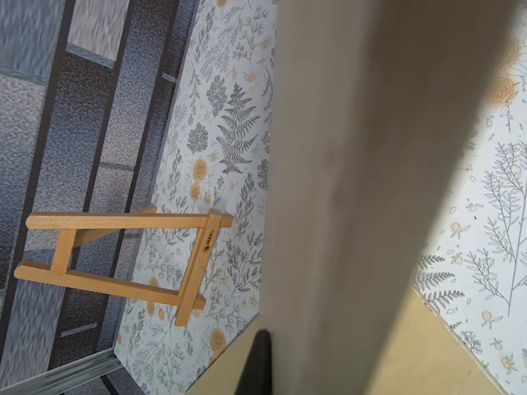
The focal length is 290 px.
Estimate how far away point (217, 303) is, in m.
0.512
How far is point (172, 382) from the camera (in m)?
0.561
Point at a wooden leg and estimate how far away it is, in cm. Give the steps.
Location: (206, 236)
Opposite edges: (177, 326), (215, 210)
Span in pixels = √((215 − 177)² + (326 − 210)²) = 122 px
Physical span ≈ 19.3 cm
Depth = focal length × physical span ÷ span in pixels = 290 × 19.3 ÷ 122 = 45.9 cm
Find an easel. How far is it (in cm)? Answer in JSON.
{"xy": [84, 227], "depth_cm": 39.2}
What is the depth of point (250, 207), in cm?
48.7
